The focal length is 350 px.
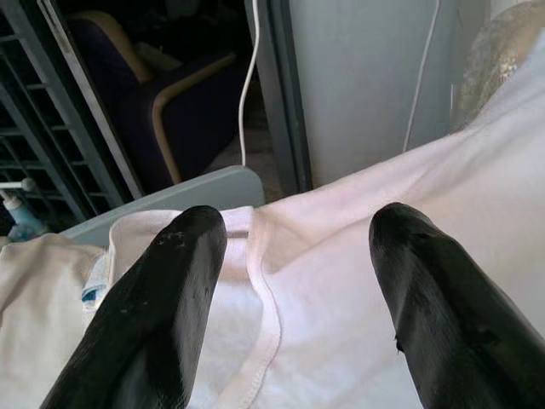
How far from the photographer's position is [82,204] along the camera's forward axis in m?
1.255

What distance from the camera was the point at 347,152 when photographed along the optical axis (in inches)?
35.68

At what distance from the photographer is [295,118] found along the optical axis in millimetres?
858

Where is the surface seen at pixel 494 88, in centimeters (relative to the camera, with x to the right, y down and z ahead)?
(16.2, -8.5, 25.8)

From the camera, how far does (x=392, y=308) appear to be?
0.090 meters

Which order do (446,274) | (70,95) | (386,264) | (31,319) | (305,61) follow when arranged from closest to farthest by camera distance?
(446,274) < (386,264) < (31,319) < (305,61) < (70,95)

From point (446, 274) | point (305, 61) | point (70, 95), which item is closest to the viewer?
point (446, 274)

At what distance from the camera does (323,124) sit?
2.921 feet

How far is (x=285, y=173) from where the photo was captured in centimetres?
93.3

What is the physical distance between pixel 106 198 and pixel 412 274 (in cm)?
134.5

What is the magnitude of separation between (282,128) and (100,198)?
2.560 ft

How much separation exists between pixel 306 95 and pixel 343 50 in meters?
0.136

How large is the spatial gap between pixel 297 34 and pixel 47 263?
2.326 ft

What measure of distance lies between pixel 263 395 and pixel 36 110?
1.240 meters

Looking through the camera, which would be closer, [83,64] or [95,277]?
[95,277]

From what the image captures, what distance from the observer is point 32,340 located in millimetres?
247

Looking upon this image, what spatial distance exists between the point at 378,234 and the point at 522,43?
249 millimetres

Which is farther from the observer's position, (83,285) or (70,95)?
(70,95)

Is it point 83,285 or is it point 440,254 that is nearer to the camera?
point 440,254

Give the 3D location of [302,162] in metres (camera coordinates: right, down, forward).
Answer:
(0.067, -0.104, 0.906)

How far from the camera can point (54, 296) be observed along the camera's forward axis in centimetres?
27.3

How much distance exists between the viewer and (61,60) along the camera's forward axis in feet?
3.448

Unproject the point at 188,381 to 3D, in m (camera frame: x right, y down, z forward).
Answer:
(-0.019, 0.038, 0.072)
